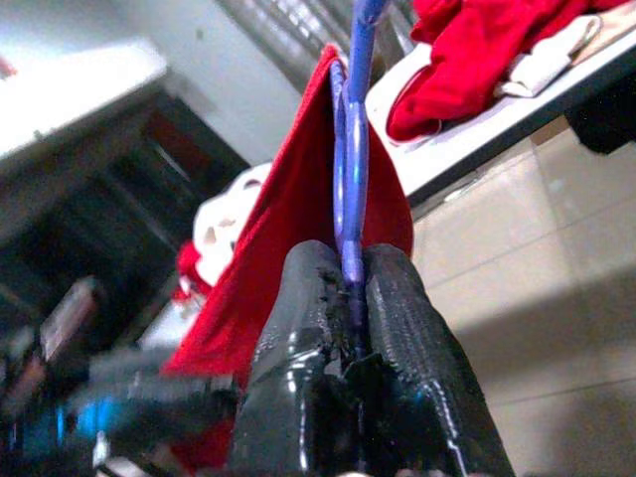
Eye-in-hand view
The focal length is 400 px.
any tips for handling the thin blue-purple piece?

Keep a firm grip on it and move slowly so the fabric doesn't slip off or snag.

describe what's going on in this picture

A black gripper is holding a thin blue-purple rod that looks like part of a hanger, with red fabric hanging on it, in a tilted view of a room with a tiled floor.

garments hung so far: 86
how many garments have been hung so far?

86 garments

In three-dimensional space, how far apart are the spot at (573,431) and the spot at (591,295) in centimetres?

36.1 centimeters

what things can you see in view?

A black two-fingered gripper, a blue-purple hanger-like piece, red cloth, a white table with more fabric on it, and a tiled floor.

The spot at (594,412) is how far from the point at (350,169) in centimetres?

103.3 centimeters

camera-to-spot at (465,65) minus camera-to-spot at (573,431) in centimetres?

-43.0 centimeters

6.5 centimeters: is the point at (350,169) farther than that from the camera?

yes

